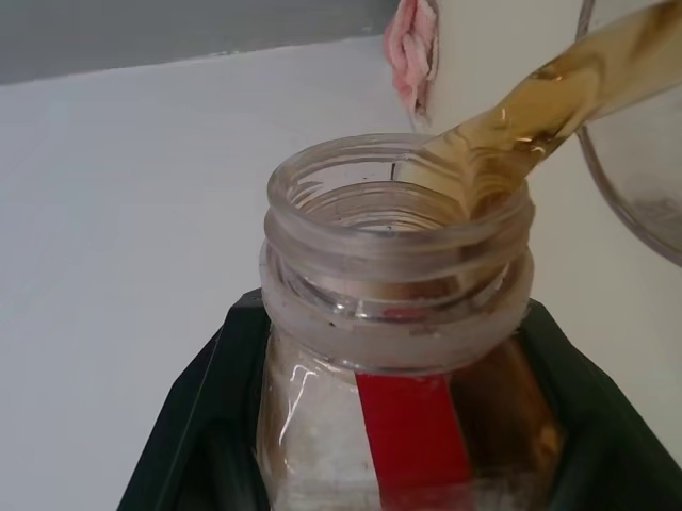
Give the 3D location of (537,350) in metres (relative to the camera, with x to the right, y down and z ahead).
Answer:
(0.032, 0.015, 0.069)

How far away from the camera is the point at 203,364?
66 mm

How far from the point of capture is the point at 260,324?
0.231 feet

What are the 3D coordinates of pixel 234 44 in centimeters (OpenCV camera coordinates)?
(-21.6, -43.7, 85.8)

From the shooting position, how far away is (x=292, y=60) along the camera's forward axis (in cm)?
87.3

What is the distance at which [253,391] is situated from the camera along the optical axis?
63 mm

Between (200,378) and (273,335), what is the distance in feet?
0.041

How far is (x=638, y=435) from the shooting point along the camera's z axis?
6.4 cm

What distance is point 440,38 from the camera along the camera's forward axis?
1.996 feet

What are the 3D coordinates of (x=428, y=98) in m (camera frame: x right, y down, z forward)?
(0.144, -0.265, 0.699)

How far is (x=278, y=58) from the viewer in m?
0.874

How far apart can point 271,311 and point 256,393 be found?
0.015 metres

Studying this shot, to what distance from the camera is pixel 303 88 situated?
84.2 centimetres

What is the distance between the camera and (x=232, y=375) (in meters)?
0.064
